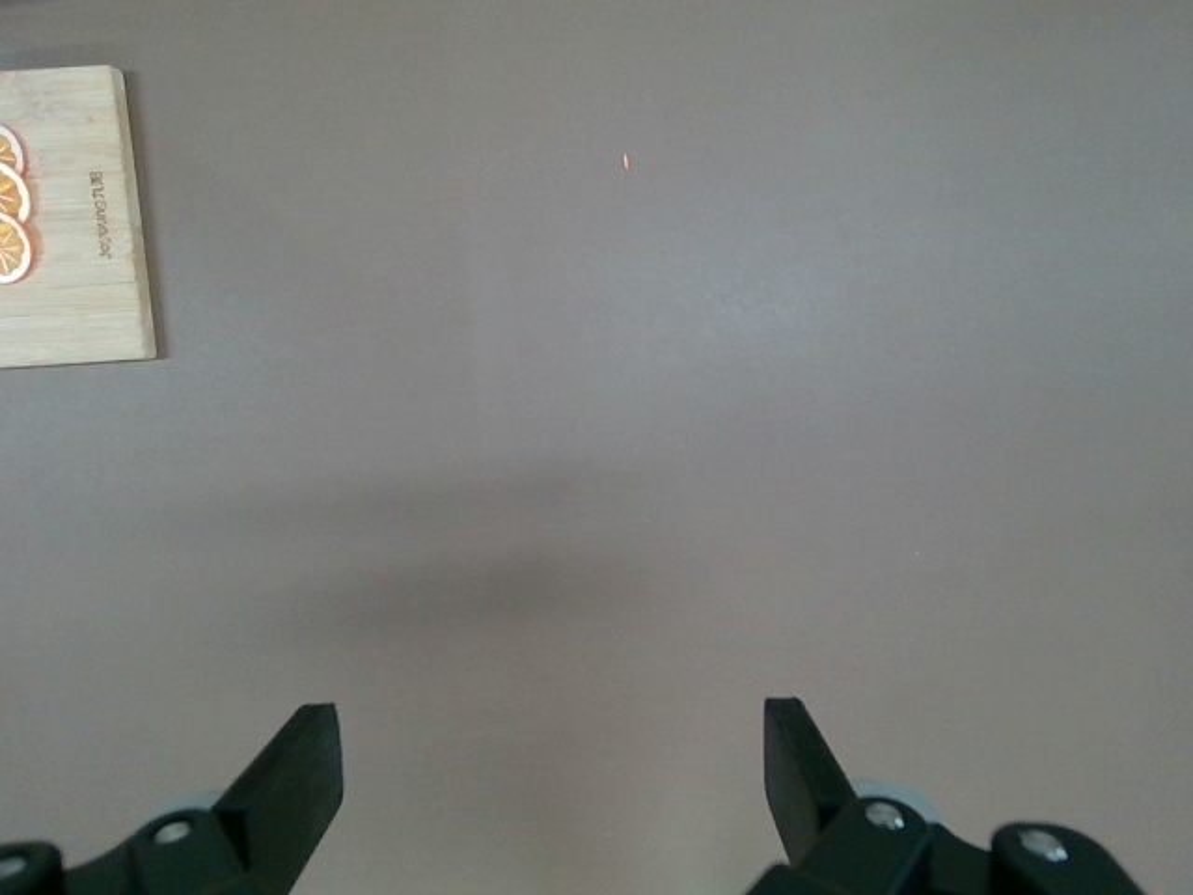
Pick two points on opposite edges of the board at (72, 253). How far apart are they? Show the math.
True span ≈ 23.9 cm
Opposite edges: (62, 70), (78, 362)
Span in pixels = sqrt((78 - 62)^2 + (362 - 70)^2) = 292 px
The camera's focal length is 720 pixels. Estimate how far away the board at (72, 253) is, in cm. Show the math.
Depth = focal length * true span / span in pixels = 720 * 23.9 / 292 = 58.9 cm
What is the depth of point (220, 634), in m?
0.660
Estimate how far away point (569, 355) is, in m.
0.618
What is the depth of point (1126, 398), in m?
0.605
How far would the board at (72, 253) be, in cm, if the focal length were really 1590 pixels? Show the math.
Depth = focal length * true span / span in pixels = 1590 * 23.9 / 292 = 130.1 cm
